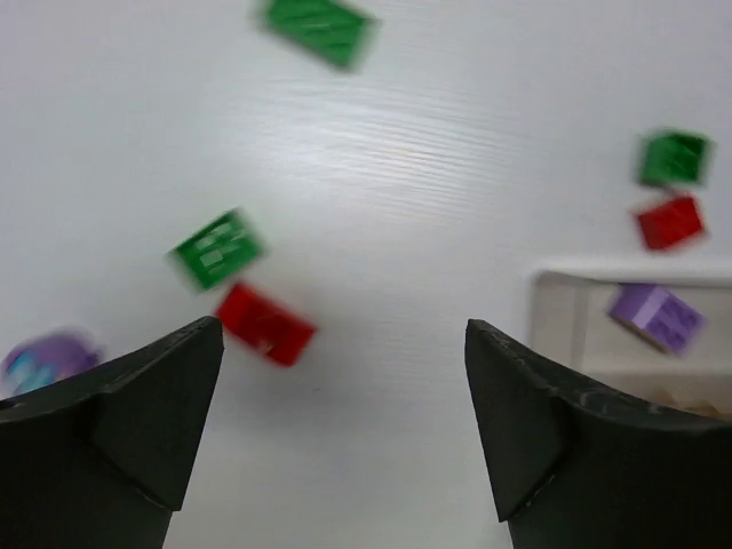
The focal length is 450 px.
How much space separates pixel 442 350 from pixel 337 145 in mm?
156

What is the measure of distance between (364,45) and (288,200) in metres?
0.11

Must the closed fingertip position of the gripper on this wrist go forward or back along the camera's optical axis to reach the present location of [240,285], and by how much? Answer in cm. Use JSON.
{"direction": "forward", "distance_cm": 14.0}

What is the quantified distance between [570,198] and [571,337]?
0.10 metres

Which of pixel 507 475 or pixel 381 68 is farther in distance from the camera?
pixel 381 68

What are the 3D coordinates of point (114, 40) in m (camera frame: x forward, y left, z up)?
(0.270, 0.148, 0.145)

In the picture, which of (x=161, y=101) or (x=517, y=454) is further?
(x=161, y=101)

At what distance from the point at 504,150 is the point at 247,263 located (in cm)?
18.7

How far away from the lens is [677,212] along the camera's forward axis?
30.5cm

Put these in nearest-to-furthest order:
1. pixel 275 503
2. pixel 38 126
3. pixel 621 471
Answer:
1. pixel 621 471
2. pixel 38 126
3. pixel 275 503

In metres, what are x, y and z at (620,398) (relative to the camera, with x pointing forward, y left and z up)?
(0.081, -0.048, -0.022)

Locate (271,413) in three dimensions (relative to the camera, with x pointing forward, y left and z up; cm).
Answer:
(30.9, 5.9, -9.3)

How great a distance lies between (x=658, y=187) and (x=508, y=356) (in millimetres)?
288

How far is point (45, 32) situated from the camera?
26.6 centimetres

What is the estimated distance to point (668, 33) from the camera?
303 mm

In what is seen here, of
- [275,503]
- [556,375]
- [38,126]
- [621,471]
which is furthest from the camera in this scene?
[275,503]

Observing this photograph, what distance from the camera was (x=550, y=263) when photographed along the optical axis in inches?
12.43

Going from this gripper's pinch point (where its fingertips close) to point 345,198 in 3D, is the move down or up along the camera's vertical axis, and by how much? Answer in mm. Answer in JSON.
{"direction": "up", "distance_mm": 70}

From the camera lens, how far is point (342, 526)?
325 mm

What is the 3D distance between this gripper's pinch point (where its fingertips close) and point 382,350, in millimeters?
167

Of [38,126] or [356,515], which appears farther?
[356,515]

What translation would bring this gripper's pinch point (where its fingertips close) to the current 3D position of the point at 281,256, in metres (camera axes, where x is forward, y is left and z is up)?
(0.147, 0.044, 0.031)

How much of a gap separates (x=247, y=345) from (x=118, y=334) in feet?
0.29

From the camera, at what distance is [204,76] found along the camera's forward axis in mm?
278

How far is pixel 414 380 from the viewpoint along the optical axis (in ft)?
1.04

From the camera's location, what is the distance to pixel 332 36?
275 millimetres

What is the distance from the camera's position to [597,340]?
327 mm
